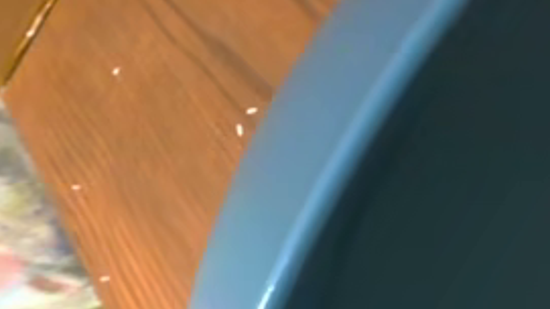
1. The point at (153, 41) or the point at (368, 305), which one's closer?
The point at (368, 305) is nearer.
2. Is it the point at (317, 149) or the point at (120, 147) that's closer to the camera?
The point at (317, 149) is nearer the lens.
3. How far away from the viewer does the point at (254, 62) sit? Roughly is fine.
Around 42 cm.
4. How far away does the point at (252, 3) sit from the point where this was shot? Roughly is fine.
I'd estimate 43 cm.
